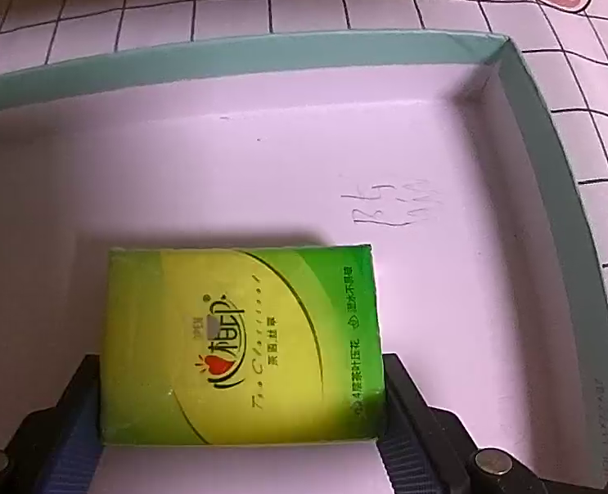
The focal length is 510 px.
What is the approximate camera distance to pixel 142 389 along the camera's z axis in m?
0.100

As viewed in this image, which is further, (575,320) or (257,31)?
(257,31)

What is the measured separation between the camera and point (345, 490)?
0.121m

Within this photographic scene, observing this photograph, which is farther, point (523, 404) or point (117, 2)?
point (117, 2)

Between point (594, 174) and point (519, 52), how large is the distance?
2.04 inches

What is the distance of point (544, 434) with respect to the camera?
0.127 m

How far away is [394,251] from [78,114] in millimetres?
110

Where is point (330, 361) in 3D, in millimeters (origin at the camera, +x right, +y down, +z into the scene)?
(6, 25, 107)

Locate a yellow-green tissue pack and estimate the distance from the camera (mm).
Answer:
(239, 342), 107 mm

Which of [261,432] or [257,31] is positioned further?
[257,31]

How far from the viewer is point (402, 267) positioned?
0.143 m

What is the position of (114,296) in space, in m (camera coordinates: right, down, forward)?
(-0.043, 0.012, 0.108)

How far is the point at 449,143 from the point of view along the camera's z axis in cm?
15.8

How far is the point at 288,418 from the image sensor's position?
10.2 cm

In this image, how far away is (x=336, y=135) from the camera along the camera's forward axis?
15.8cm

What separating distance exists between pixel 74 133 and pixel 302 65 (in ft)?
0.260

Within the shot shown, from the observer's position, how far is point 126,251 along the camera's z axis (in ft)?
0.369

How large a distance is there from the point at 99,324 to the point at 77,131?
67mm
